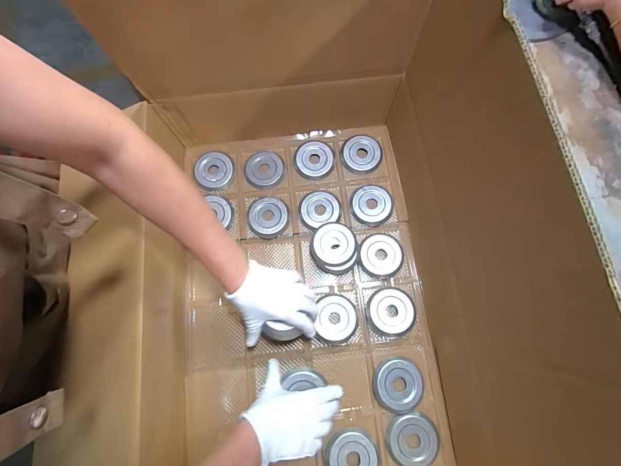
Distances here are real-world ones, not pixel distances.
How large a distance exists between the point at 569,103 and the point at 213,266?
0.89 meters

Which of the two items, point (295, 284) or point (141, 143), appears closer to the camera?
point (141, 143)

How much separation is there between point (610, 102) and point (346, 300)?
82.1 cm

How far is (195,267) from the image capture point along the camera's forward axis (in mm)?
578

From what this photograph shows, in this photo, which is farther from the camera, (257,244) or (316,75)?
(257,244)

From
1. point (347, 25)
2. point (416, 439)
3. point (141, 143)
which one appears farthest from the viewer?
point (416, 439)

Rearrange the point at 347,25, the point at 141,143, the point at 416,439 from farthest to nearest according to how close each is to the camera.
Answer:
the point at 416,439
the point at 347,25
the point at 141,143

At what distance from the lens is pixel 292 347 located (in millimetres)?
536

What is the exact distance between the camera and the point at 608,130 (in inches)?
27.07

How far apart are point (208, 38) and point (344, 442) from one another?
65.3cm

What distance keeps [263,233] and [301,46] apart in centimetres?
31.8

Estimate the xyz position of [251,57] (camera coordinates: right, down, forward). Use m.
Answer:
(-0.089, -0.267, 0.462)

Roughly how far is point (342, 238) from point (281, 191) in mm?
157

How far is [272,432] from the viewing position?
1.343 ft

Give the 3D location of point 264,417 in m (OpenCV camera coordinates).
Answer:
(-0.063, 0.254, 0.416)

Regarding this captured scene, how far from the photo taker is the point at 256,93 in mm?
528

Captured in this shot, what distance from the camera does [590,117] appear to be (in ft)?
2.31

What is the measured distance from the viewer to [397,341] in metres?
0.53

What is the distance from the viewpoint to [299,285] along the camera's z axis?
47.9 centimetres

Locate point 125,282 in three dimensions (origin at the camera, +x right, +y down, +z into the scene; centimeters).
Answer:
(-27.0, 7.2, 44.1)

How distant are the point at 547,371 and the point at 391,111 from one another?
49.4 centimetres

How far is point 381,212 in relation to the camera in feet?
1.95

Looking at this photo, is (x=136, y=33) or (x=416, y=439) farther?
(x=416, y=439)
